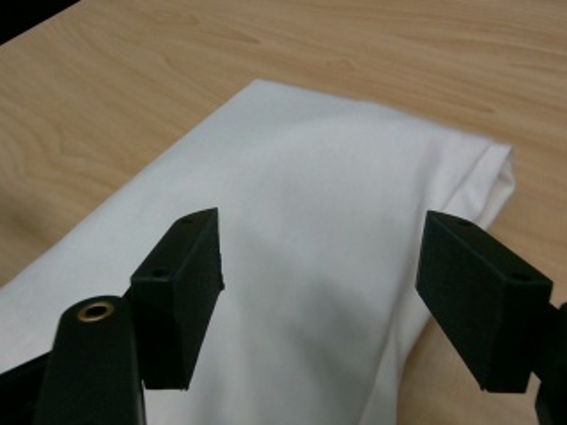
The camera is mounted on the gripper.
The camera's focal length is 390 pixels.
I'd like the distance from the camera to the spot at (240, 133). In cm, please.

about 19.6 cm

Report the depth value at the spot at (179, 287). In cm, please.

about 6.6 cm

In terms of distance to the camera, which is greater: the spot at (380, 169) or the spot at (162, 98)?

the spot at (162, 98)

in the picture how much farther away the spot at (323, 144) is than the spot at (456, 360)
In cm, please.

about 2.7 cm

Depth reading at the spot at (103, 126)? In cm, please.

about 26.5 cm

